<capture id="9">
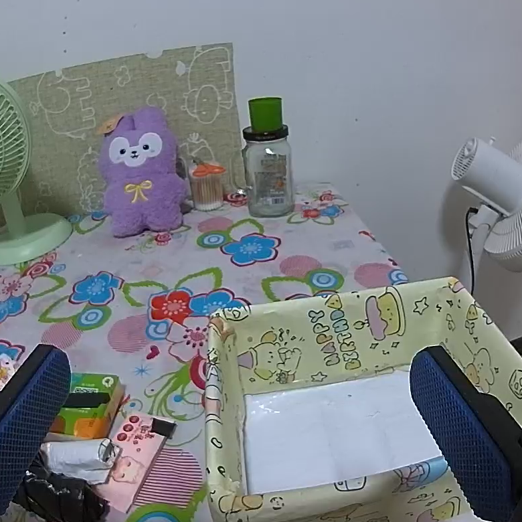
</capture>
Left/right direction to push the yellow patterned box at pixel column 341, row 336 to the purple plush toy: left.
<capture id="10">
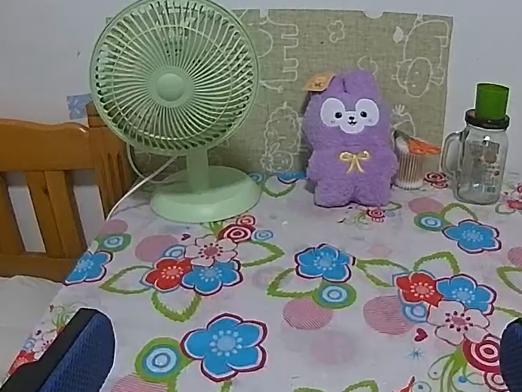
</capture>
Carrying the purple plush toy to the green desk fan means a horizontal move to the left in the frame.
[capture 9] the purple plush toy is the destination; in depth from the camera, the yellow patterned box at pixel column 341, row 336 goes farther
